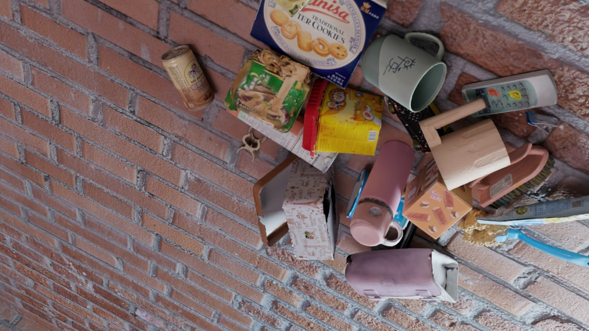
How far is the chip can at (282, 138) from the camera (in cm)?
100.5
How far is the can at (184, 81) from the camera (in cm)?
102.6
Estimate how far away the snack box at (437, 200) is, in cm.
95.0
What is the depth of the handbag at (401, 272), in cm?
111.4
